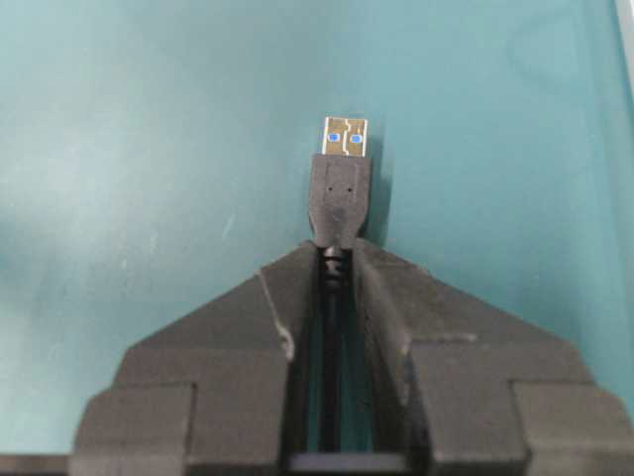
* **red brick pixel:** Not in frame.
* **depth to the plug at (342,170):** 6.2 inches.
